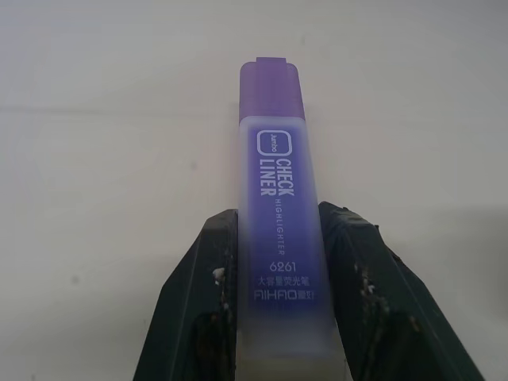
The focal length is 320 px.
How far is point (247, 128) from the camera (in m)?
0.11
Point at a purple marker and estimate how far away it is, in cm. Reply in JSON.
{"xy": [286, 321], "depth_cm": 7.3}
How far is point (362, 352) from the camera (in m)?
0.06
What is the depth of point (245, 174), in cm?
9.8
